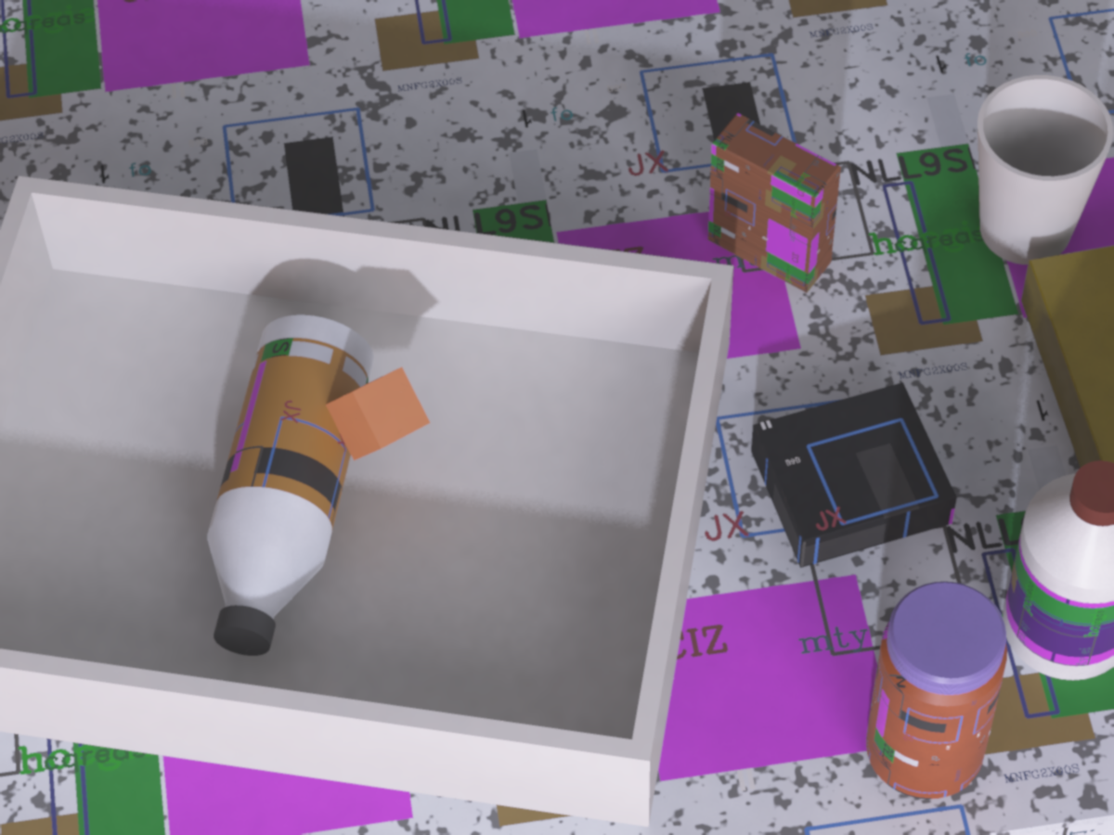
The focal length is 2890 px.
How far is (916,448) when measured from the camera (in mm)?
1551

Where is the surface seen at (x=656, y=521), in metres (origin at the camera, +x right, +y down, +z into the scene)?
(0.054, 0.056, 1.559)

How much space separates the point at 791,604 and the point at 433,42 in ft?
1.440

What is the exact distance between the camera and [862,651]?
1517 millimetres

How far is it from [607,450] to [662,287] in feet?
0.311

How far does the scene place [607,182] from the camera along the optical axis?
1.689 metres

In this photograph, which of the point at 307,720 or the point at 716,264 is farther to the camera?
the point at 716,264

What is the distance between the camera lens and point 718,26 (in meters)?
1.751

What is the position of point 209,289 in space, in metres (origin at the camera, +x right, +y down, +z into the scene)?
(-0.198, -0.073, 1.648)

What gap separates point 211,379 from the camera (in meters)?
1.615

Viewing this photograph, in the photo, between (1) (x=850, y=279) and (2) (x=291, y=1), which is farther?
(2) (x=291, y=1)

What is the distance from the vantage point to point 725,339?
1581mm

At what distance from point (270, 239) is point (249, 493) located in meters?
0.167

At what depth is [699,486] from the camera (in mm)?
1518

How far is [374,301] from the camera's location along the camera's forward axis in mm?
1631

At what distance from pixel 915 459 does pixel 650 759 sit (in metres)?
0.250

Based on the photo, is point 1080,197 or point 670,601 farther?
point 1080,197
